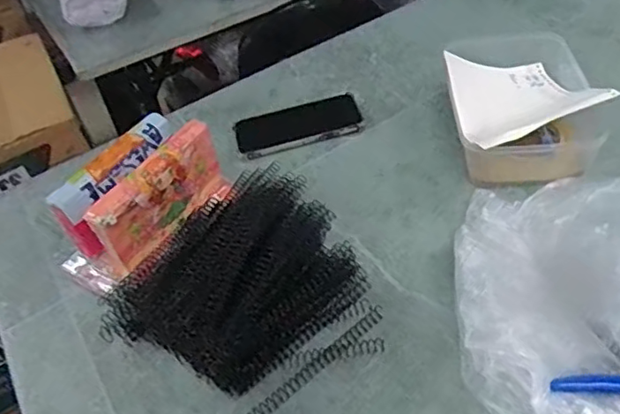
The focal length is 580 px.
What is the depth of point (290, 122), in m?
0.768
